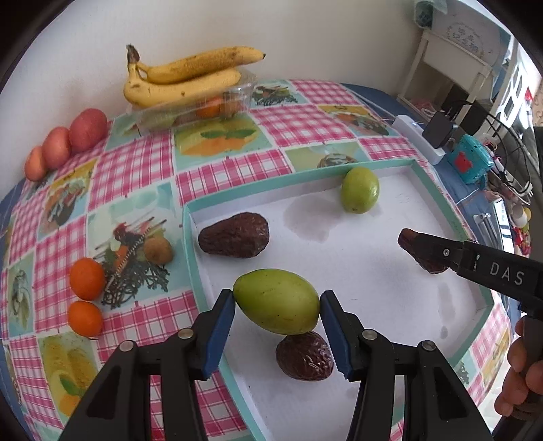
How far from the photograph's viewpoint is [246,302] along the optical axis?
0.106 metres

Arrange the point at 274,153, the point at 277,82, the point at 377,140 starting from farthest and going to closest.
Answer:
the point at 277,82
the point at 377,140
the point at 274,153

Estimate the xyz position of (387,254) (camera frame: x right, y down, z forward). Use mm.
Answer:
(113, 16, 188)

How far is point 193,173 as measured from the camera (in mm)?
205

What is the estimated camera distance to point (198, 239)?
0.157 m

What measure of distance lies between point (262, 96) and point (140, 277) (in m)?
0.349

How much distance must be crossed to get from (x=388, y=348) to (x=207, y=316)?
77 millimetres

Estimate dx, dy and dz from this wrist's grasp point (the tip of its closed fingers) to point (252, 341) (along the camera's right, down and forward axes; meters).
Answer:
(-0.017, 0.042, 0.012)

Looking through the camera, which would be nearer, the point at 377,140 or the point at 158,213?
the point at 158,213

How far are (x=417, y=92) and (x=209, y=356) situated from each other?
2.560 feet

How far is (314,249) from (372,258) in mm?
60

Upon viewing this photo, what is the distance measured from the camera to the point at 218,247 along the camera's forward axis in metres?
0.154

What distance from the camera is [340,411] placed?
0.393 ft

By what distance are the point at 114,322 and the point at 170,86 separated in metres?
0.280

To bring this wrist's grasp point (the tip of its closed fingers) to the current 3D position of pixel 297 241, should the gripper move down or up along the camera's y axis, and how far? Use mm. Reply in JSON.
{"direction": "up", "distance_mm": 33}

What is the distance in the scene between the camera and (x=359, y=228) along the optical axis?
0.198 m

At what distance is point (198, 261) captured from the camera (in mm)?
157

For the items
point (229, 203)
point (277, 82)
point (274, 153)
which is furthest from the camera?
point (277, 82)

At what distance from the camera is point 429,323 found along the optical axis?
0.158 meters

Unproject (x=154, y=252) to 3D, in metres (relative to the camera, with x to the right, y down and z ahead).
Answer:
(-0.100, 0.012, 0.152)

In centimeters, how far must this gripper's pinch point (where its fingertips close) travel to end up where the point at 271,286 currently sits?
2.9

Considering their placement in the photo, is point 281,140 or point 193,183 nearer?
point 193,183

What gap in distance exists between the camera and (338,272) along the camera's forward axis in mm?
175

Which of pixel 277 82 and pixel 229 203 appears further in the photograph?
pixel 277 82

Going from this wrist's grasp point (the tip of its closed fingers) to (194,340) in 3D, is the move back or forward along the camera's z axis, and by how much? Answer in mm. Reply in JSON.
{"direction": "back", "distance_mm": 61}

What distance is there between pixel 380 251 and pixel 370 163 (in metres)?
0.099

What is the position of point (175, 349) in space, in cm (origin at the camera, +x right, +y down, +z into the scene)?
(-3.7, 4.1, 6.3)
